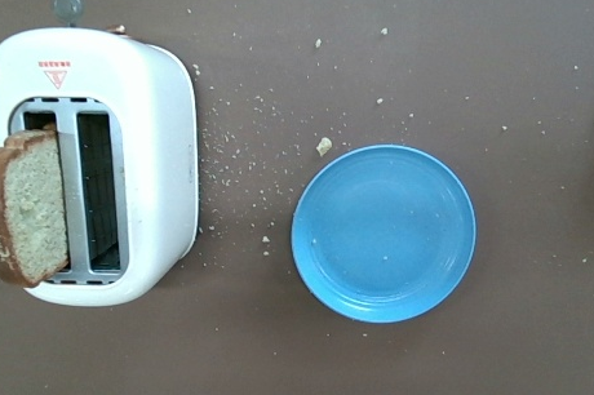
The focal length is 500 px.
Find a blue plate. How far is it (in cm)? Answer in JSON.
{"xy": [384, 218], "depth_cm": 54.9}
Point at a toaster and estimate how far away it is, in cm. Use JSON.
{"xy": [116, 96], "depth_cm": 37.3}
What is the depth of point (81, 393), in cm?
61.7
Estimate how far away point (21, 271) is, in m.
0.342
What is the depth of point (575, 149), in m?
0.534
